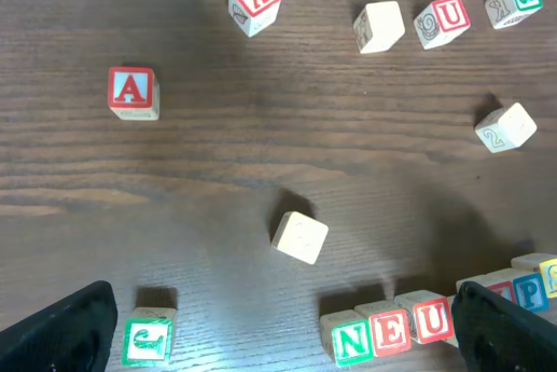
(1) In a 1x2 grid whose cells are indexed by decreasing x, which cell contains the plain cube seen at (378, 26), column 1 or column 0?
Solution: Column 0.
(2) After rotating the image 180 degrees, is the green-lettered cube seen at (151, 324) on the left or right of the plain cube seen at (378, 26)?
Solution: Right.
